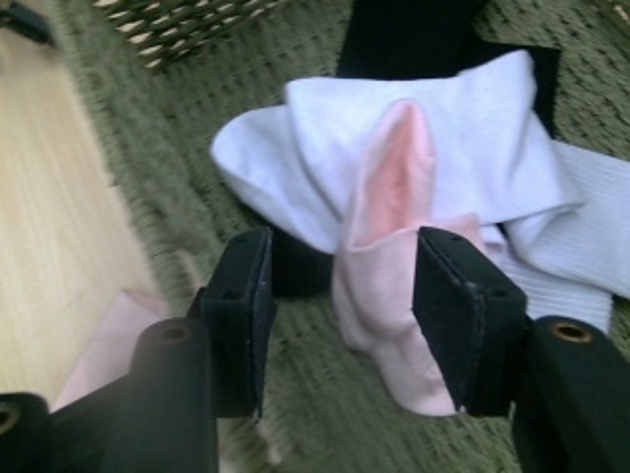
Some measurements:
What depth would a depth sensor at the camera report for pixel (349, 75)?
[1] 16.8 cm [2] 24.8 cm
2
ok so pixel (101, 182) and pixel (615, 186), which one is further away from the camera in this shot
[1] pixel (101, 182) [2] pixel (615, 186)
1
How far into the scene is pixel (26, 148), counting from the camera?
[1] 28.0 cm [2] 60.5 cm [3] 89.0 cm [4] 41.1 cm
1
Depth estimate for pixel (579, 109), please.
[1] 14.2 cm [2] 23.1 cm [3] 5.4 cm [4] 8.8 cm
2
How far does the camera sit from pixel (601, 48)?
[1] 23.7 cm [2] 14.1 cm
1
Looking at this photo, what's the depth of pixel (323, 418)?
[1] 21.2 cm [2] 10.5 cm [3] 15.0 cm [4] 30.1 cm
1
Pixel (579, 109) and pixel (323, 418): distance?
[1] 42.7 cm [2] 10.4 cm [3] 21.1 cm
3
